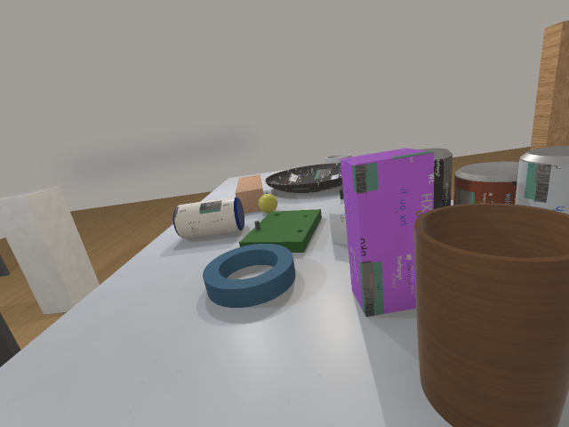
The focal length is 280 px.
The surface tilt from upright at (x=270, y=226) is 90°.
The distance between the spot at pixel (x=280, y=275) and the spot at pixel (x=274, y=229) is 161 mm.
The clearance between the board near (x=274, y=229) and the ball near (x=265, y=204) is 31 mm.
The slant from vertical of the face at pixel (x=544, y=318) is 1°.
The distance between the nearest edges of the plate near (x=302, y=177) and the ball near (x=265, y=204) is 80 mm.
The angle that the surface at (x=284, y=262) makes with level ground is 0°.
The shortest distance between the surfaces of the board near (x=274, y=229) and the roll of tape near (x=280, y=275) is 19 mm.
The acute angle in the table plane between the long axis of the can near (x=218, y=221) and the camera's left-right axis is 1°.
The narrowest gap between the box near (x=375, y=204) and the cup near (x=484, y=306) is 46 mm.
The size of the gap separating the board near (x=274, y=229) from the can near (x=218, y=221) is 34 mm.
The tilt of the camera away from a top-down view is 72°.
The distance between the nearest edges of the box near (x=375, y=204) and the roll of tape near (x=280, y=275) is 71 mm.
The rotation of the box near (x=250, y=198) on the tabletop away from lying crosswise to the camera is 83°.
